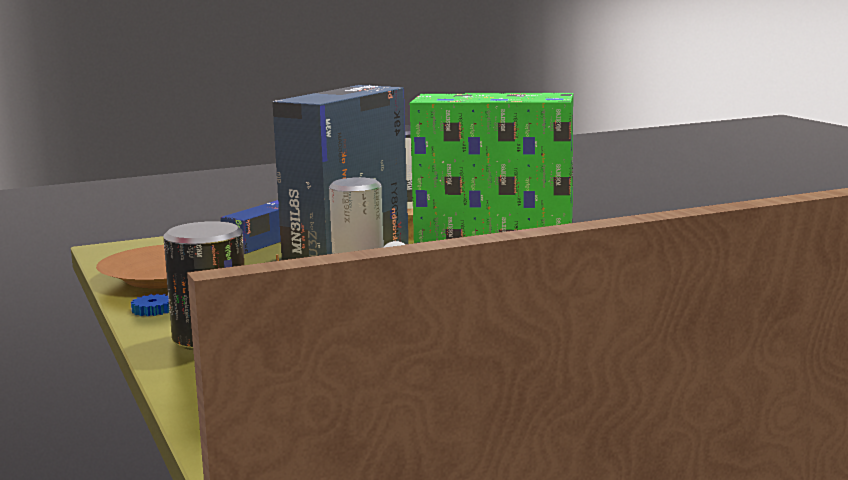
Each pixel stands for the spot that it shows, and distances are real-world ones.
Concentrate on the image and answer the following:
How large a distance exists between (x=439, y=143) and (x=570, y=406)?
44.9cm

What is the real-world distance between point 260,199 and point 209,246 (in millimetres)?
4176

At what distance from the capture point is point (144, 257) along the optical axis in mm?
1400

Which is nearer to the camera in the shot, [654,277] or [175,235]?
[654,277]

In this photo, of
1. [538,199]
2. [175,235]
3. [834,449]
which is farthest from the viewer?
[538,199]

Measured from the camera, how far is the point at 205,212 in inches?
196.27

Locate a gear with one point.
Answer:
(150,305)

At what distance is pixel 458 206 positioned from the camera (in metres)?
1.18

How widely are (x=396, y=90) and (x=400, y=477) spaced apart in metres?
0.72

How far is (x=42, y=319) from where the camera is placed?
358.4cm

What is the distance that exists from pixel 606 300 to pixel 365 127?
622mm

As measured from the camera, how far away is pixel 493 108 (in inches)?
45.18

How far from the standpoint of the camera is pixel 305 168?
1.29m

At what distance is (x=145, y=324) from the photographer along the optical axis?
1.19 m

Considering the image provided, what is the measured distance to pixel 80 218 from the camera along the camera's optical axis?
4937 mm

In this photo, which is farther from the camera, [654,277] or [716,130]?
[716,130]

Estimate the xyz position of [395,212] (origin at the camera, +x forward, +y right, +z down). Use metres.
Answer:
(1.407, -0.034, -0.033)

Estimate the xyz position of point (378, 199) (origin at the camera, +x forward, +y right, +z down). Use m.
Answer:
(1.182, -0.046, -0.041)
